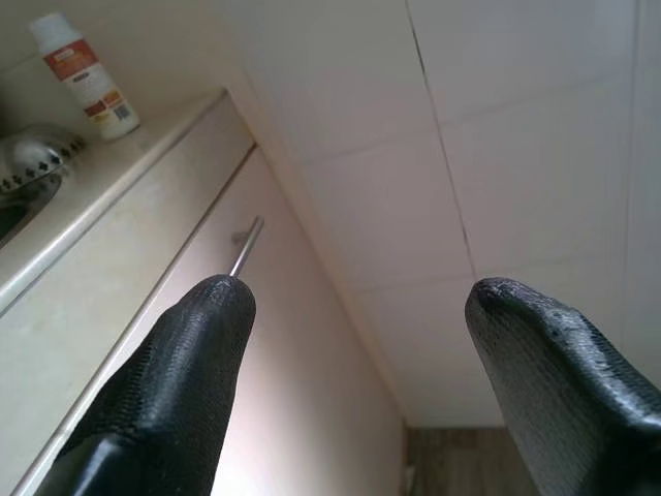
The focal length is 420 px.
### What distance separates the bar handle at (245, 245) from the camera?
I'd say 44.1 cm.

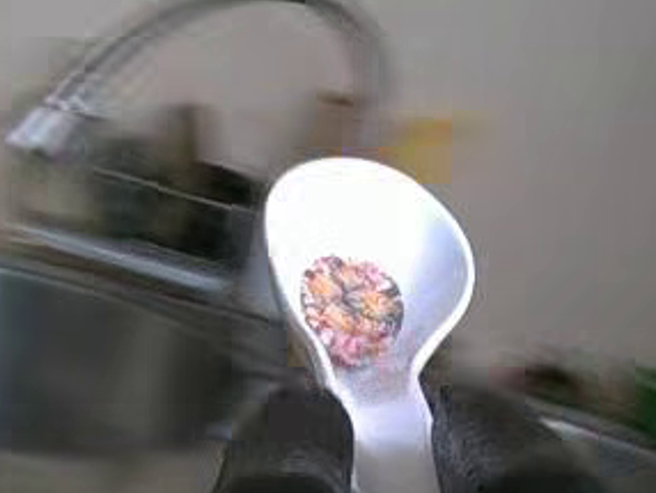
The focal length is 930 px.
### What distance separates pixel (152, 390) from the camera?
I'd say 69.2 cm.

